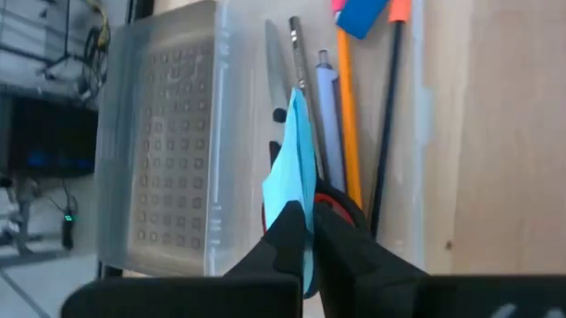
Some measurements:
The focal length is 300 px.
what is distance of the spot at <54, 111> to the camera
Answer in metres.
Roughly 2.014 m from the viewpoint.

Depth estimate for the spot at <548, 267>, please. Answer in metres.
It's about 0.131 m away.

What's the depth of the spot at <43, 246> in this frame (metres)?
Depth: 2.277 m.

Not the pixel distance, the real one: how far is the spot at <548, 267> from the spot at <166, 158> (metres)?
I'd say 0.273 m.

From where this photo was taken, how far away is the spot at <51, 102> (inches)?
I'd estimate 79.2 in.

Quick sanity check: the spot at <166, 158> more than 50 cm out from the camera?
No.

